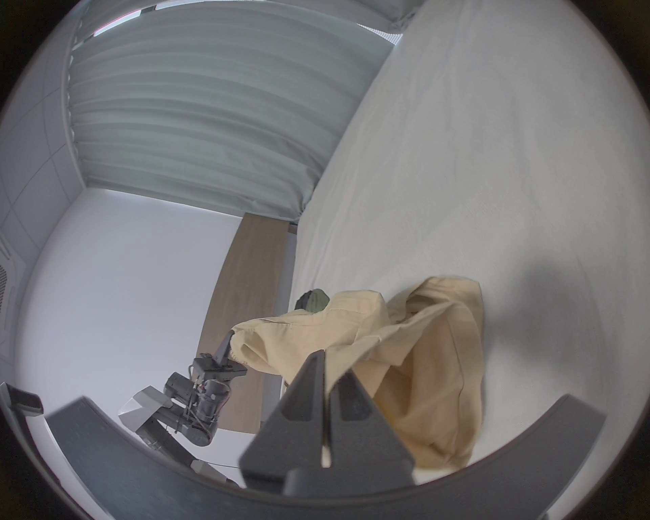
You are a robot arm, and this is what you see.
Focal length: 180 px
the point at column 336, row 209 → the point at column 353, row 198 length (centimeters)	13.1
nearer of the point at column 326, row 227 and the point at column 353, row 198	point at column 353, row 198
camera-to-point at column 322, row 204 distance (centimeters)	90.9
